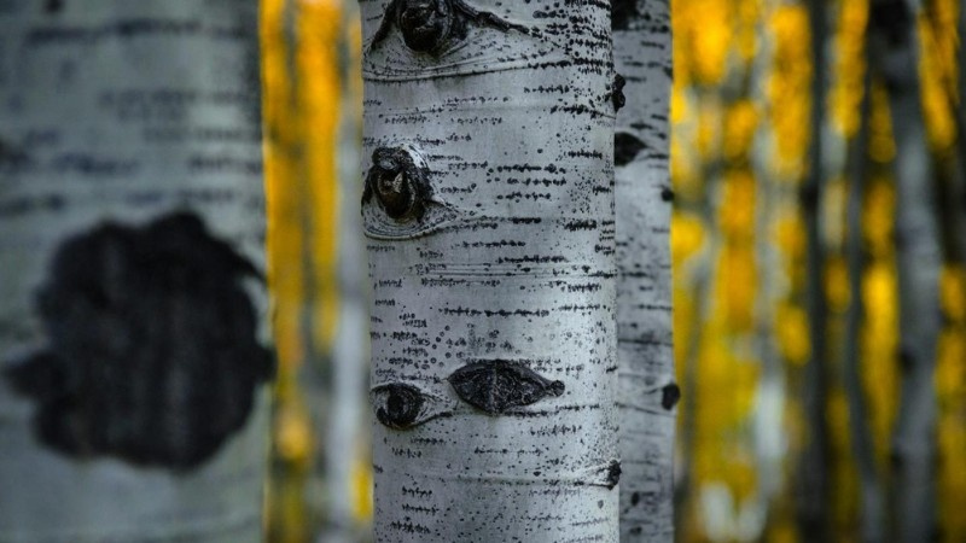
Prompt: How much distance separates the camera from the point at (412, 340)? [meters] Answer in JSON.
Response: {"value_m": 1.263}

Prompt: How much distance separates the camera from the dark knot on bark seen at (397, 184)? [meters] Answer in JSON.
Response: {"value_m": 1.257}

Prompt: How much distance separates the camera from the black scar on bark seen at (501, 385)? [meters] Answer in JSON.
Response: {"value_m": 1.229}

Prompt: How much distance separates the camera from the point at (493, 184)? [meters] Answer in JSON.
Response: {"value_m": 1.235}

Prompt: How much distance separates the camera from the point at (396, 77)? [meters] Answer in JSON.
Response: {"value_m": 1.273}

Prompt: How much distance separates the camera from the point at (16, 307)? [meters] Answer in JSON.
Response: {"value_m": 0.860}

